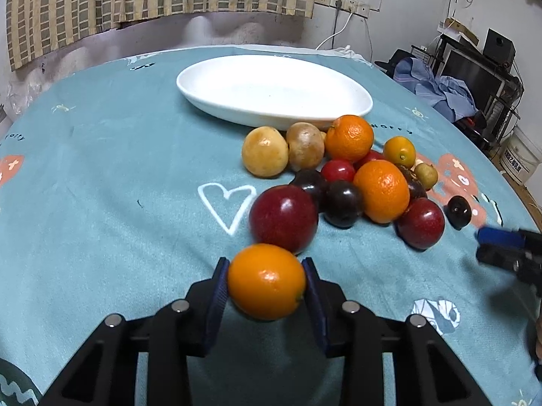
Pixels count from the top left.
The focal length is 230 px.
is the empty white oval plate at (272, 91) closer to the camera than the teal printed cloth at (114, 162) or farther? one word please farther
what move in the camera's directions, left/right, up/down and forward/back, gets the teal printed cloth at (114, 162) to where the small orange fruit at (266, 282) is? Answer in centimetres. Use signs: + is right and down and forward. +13.6, +7.2, -8.1
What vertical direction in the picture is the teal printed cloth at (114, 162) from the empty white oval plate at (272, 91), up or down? down
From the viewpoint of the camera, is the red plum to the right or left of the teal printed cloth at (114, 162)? right
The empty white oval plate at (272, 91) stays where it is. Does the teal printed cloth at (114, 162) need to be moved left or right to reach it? right
